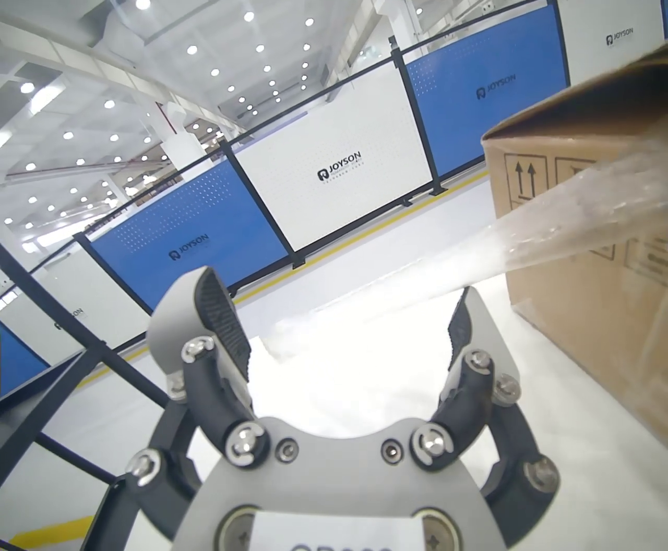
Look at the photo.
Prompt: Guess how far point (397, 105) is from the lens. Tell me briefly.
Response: It's about 195 cm away.

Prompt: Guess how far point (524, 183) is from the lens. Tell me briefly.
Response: It's about 15 cm away.

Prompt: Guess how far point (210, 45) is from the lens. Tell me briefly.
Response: It's about 376 cm away.

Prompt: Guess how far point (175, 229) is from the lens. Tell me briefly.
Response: It's about 205 cm away.

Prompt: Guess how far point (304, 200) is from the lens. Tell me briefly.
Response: It's about 216 cm away.

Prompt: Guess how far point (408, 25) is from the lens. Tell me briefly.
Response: It's about 412 cm away.

